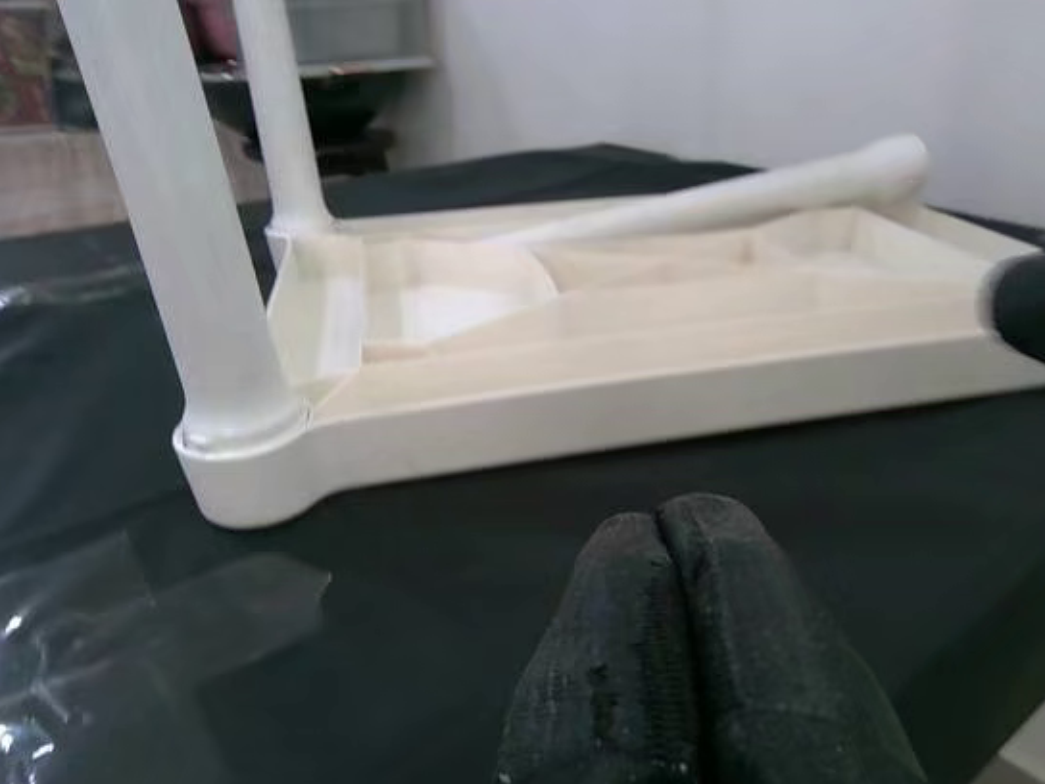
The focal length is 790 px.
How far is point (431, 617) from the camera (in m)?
0.252
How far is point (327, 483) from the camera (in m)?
0.301
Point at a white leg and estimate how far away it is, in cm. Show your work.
Location: (129, 41)
Edge pixels: (134, 228), (232, 201)
Apparent size = √((232 − 134)² + (228 − 201)²) = 102 px
True size ≈ 3.1 cm
Distance = focal length × true size ÷ apparent size = 790 × 3.1 ÷ 102 = 24.0 cm
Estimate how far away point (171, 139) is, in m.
0.243
